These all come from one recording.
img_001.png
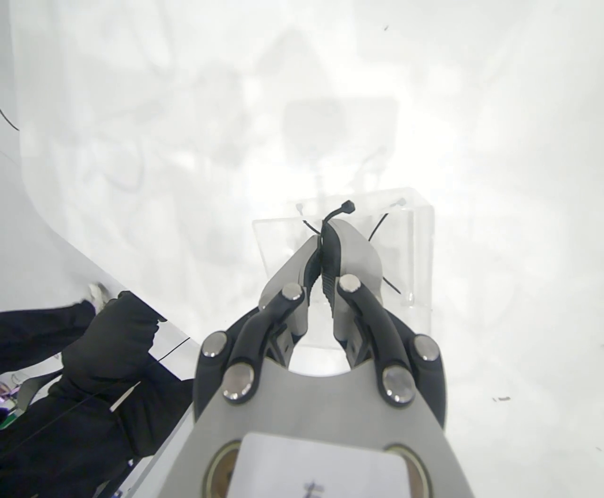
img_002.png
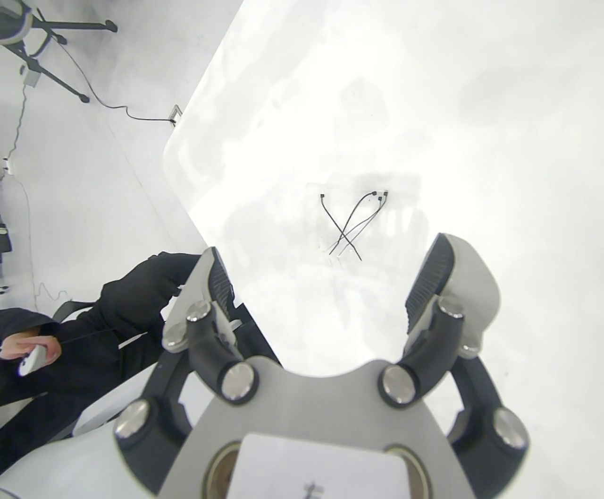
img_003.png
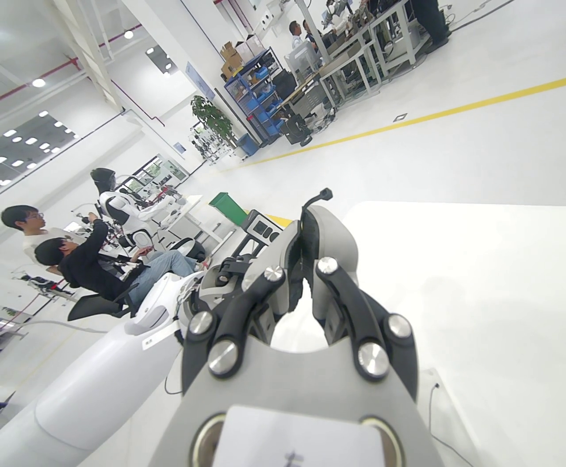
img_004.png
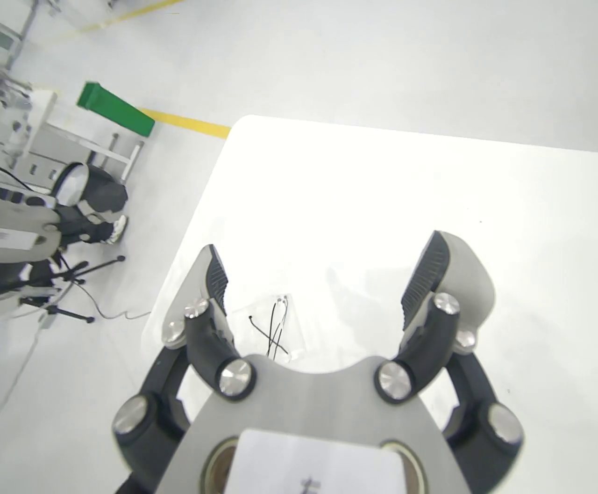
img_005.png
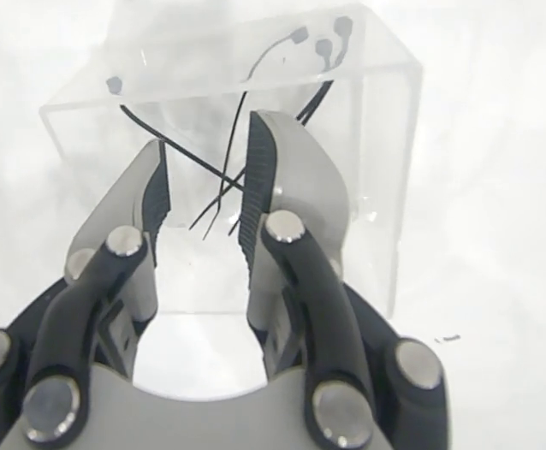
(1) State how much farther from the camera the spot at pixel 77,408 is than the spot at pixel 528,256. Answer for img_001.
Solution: 17.3 inches
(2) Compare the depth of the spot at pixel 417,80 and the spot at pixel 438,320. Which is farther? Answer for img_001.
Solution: the spot at pixel 438,320
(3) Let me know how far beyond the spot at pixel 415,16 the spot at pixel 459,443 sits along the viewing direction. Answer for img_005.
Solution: 8.0 inches
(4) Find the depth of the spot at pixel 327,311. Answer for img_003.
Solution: 3.4 inches
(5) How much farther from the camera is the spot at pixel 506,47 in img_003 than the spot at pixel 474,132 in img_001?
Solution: 71.9 inches
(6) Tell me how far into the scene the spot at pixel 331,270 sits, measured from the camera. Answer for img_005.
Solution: 3.5 inches
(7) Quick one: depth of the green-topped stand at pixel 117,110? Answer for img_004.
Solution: 72.2 inches
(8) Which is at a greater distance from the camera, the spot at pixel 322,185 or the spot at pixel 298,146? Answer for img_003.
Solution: the spot at pixel 298,146
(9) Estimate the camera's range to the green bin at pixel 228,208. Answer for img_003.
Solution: 99.2 inches
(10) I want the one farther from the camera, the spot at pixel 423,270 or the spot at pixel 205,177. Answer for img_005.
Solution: the spot at pixel 423,270
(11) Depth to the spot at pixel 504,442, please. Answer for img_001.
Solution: 7.0 inches
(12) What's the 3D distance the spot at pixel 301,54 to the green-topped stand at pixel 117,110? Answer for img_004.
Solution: 67.6 inches
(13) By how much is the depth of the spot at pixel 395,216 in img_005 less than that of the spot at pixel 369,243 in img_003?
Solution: 11.8 inches
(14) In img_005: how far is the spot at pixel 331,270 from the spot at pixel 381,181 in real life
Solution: 3.1 inches
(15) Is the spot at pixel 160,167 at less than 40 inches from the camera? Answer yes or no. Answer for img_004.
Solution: no
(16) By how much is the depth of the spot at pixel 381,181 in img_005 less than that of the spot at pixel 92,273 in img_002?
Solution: 69.9 inches
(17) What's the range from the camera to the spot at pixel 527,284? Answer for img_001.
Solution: 5.1 inches
